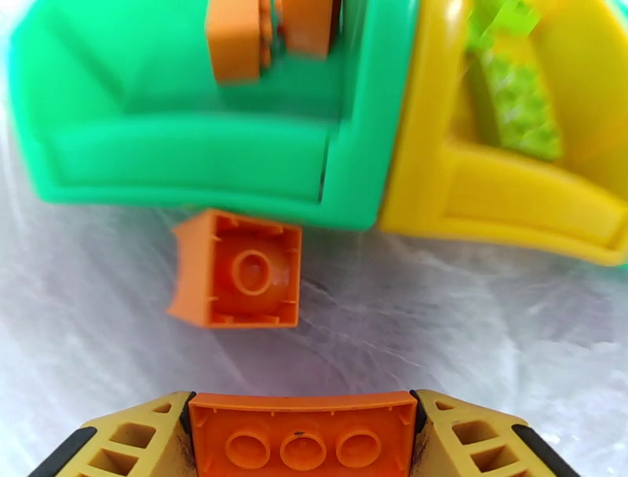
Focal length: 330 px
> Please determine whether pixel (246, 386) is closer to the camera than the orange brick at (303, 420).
nope
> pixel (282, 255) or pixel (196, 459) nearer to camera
pixel (196, 459)
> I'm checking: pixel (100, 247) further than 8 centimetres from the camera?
yep
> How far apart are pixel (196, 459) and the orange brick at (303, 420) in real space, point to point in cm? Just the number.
3.3
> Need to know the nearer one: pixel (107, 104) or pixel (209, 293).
pixel (209, 293)
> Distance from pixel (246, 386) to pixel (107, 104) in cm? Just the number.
12.9
